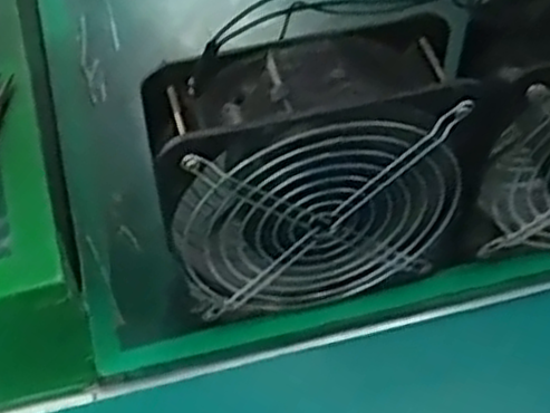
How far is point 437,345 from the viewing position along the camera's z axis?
49.2 centimetres

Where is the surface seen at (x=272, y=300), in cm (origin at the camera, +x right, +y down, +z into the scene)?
(-0.1, 5.0, 46.7)

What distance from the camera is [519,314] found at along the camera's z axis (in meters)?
0.501

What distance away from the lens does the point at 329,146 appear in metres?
0.382

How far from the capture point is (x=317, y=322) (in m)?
0.481

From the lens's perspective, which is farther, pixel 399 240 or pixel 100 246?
pixel 100 246

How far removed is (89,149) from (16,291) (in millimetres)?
195

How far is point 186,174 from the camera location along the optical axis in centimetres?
38.1

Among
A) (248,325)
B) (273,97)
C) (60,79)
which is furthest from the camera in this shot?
(60,79)

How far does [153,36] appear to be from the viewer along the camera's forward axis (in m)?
0.633

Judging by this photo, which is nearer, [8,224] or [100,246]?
[8,224]

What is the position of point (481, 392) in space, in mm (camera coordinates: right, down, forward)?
(113, 102, 482)

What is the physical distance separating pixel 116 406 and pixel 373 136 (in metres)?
0.201

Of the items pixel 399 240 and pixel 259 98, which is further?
pixel 399 240

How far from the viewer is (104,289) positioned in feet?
1.615

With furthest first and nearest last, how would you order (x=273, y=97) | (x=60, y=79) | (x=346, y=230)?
(x=60, y=79) > (x=346, y=230) > (x=273, y=97)

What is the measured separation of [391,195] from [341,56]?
7.3cm

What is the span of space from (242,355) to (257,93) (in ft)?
0.527

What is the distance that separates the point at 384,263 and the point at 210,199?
11.5 cm

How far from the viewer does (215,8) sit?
0.649 m

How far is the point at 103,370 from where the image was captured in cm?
47.1

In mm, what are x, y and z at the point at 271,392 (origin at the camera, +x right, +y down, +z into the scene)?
(-2, 101, 474)

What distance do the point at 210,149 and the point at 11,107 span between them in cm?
15.5
